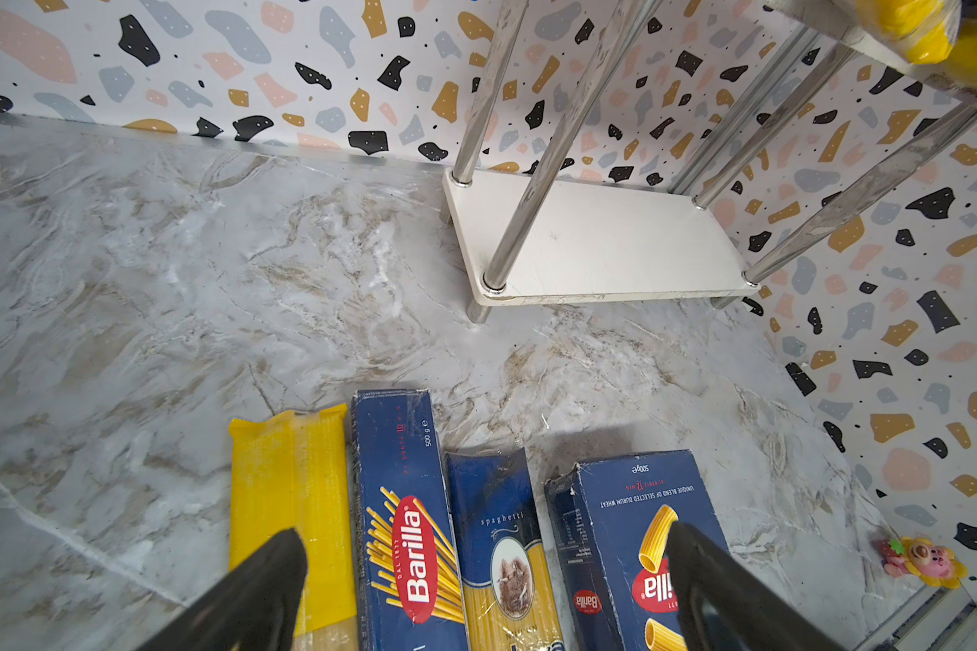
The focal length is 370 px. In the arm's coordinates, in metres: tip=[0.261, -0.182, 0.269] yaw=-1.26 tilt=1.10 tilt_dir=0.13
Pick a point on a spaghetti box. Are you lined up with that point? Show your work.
Spaghetti box: pixel (409, 577)
Going straight down, the gripper lands at: (387, 584)
Offset right in the picture ≈ 0.015 m
Offset up in the picture ≈ 0.005 m
Picture right, in the arm's axes = (cos(yaw), sin(yaw)) = (cos(-1.26), sin(-1.26)) = (0.306, -0.952)
Picture up, in the arm's axes = (-sin(yaw), cos(yaw)) = (0.952, 0.306)
Move = offset right × picture right + offset up × picture up = 0.015 × (0.306, -0.952) + 0.005 × (0.952, 0.306) = (0.009, -0.013) m
Goal = tip + move = (0.261, -0.182) + (0.009, -0.013) = (0.270, -0.195) m
Length of the move = √(0.009² + (-0.013)²) = 0.016 m
Lined up (within 0.02 m)? 0.016 < 0.02, so yes
